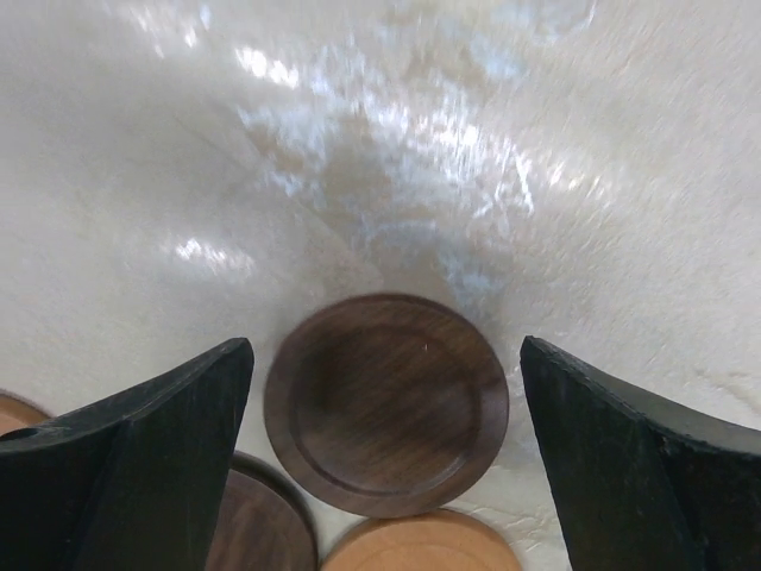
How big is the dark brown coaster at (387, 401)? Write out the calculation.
Real size ≈ 9.0 cm
Edges: (264, 405), (508, 405)
Size in the image = 508 - 264 = 244 px
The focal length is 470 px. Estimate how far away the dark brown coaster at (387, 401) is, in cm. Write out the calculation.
Depth = focal length · real size / size in the image = 470 · 9.0 / 244 = 17.3 cm
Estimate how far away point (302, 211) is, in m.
0.158
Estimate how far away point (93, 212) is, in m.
0.158
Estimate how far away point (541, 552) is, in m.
0.194
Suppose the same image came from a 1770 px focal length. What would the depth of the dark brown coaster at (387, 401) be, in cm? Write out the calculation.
Depth = focal length · real size / size in the image = 1770 · 9.0 / 244 = 65.3 cm
